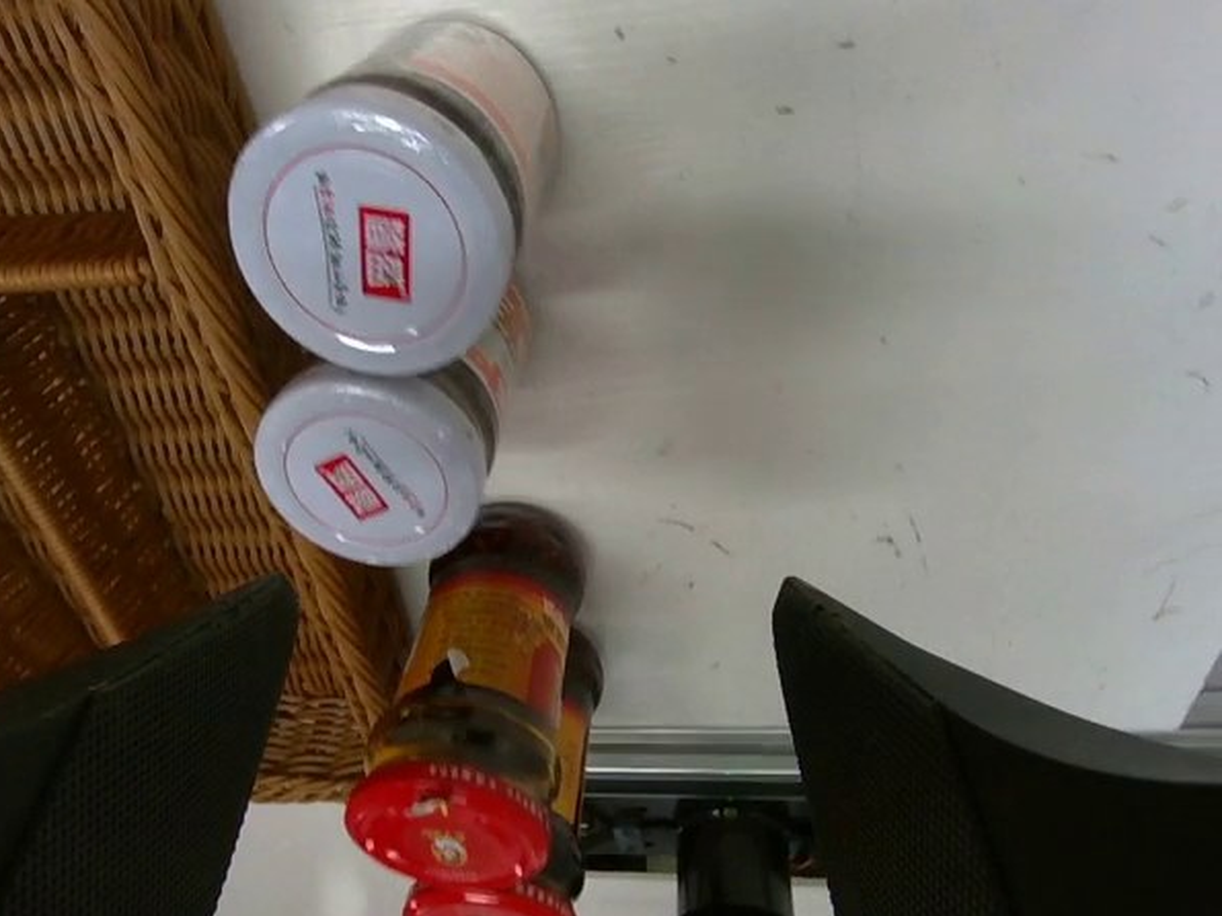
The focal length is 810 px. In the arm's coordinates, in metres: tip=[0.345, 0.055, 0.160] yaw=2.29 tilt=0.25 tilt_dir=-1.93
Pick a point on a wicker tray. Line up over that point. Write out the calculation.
Wicker tray: pixel (79, 128)
Going straight down, the gripper lands at: (601, 273)
Offset right in the image: about -0.164 m
Offset up in the image: about 0.042 m
Image right, in the arm's axes = (cos(yaw), sin(yaw)) = (cos(2.29), sin(2.29)) = (-0.659, 0.752)
Image up, in the arm's axes = (-sin(yaw), cos(yaw)) = (-0.752, -0.659)
Move = offset right * image right + offset up * image up = -0.164 * (-0.659, 0.752) + 0.042 * (-0.752, -0.659) = (0.076, -0.151) m
Target = tip + move = (0.345, 0.055) + (0.076, -0.151) = (0.421, -0.096) m
Distance to move = sqrt(0.076^2 + (-0.151)^2) = 0.169 m
Lined up before moving (within 0.02 m)? 0.169 >= 0.02, so no
